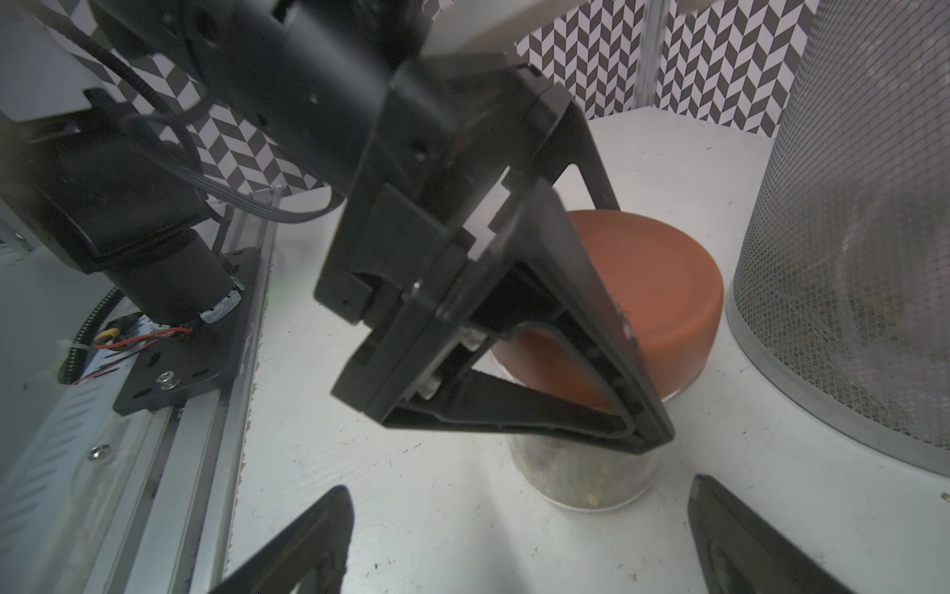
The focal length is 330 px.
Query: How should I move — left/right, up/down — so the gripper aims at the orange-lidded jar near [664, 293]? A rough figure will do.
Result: The in-plane displacement between the gripper axis and the orange-lidded jar near [664, 293] amounts to 0.05 meters right and 0.04 meters up.
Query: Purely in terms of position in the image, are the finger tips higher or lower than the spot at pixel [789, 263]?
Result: In the image, the finger tips appear lower than the spot at pixel [789, 263].
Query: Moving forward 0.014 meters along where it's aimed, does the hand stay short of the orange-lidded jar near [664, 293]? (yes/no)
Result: yes
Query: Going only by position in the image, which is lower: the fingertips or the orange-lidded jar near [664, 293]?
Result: In the image, the fingertips appear lower than the orange-lidded jar near [664, 293].
